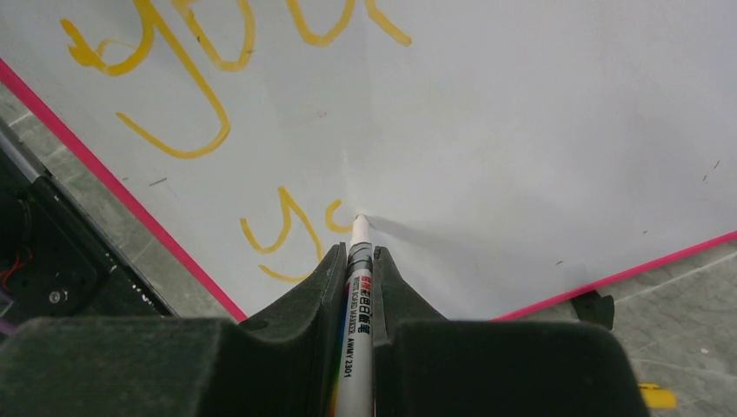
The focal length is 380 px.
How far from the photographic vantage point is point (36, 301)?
12.47 inches

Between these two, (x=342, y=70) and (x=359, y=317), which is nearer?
(x=359, y=317)

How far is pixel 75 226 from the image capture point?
1.065 ft

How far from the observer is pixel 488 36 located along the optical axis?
0.150m

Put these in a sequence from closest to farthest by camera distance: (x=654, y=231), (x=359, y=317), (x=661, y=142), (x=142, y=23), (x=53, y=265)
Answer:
(x=359, y=317)
(x=142, y=23)
(x=661, y=142)
(x=654, y=231)
(x=53, y=265)

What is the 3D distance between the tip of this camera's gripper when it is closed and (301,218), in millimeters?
50

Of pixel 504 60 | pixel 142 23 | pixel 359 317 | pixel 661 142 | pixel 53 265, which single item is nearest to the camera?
pixel 359 317

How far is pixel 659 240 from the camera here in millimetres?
226

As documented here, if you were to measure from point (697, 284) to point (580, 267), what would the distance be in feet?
0.313

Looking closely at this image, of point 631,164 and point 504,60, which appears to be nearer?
point 504,60

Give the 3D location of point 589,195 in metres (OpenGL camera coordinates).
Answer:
(0.115, 0.006, -0.201)

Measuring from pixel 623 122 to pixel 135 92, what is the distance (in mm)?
215

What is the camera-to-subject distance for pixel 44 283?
0.317 metres

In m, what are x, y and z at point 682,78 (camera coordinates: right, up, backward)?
(0.141, 0.059, -0.171)

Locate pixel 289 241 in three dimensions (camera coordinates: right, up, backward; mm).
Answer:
(-44, -18, -193)

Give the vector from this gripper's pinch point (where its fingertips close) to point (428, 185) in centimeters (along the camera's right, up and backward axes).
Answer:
(3.2, 2.9, -3.6)

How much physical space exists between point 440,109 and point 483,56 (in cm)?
2.7

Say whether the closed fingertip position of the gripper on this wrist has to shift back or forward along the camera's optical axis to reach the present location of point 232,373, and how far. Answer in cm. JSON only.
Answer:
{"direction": "back", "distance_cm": 11.0}

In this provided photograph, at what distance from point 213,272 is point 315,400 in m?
0.147

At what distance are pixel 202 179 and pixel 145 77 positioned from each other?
0.046 m

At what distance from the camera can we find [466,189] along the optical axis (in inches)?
7.46

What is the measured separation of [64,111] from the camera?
0.473 feet

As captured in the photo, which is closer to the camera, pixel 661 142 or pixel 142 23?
pixel 142 23

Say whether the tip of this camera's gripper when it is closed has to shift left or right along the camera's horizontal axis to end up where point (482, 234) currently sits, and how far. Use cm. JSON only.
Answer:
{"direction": "right", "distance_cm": 6.5}

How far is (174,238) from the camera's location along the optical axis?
183mm

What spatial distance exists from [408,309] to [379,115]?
100 mm

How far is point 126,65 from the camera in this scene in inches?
5.46
